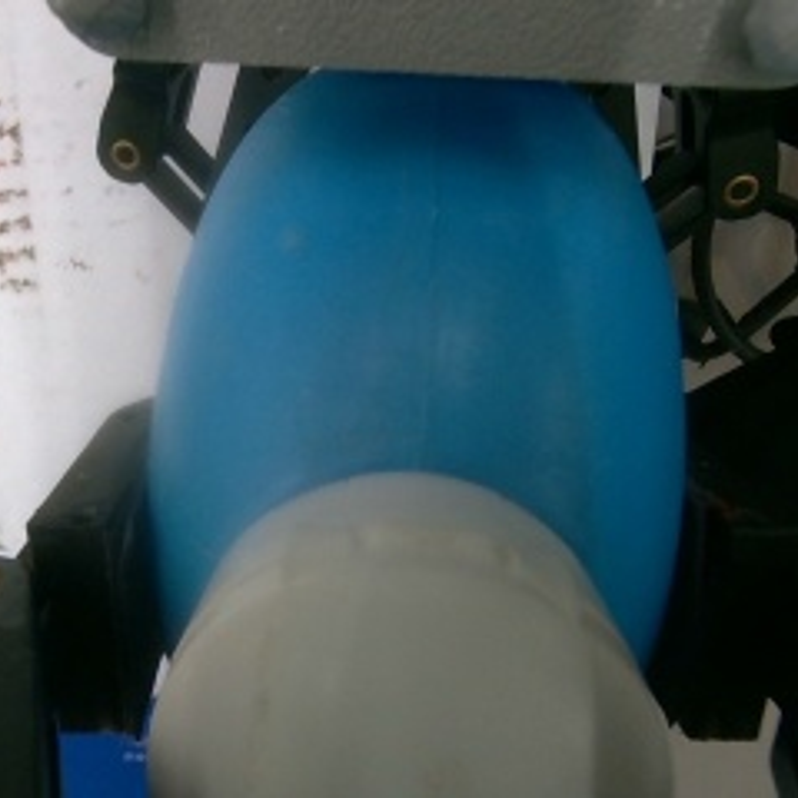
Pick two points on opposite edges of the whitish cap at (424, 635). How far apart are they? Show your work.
Actual size ≈ 3.4 cm
Endpoints: (187, 635), (616, 635)
Size in the image = 616 − 187 = 429 px
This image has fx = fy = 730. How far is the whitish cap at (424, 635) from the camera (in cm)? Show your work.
Distance = focal length × actual size ÷ size in the image = 730 × 3.4 ÷ 429 = 5.8 cm
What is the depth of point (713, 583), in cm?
7.4
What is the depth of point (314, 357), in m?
0.071
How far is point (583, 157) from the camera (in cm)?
7.6
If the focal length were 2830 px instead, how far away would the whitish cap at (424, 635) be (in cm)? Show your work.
Distance = focal length × actual size ÷ size in the image = 2830 × 3.4 ÷ 429 = 22.4 cm
